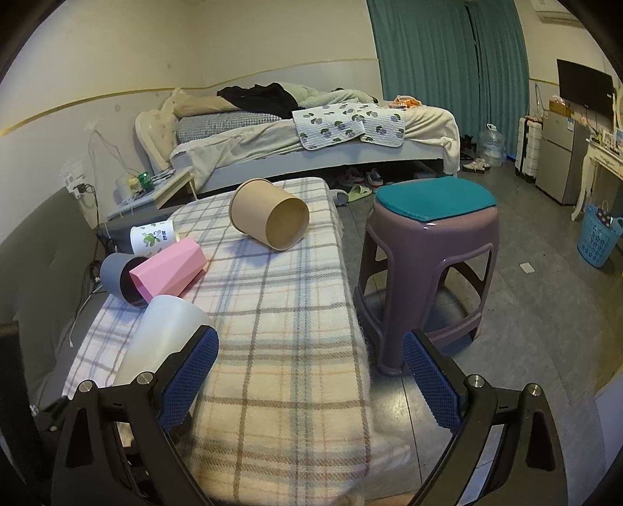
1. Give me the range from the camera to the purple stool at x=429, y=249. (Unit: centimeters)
About 42.5 centimeters from the camera.
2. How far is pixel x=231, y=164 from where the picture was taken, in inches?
Its depth is about 54.0 inches.
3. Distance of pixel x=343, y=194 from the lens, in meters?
It's 1.450 meters away.
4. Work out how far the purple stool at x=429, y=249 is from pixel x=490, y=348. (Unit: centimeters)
Around 51.9 centimeters.
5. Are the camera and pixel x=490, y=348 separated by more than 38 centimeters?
Yes
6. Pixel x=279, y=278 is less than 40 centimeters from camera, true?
Yes
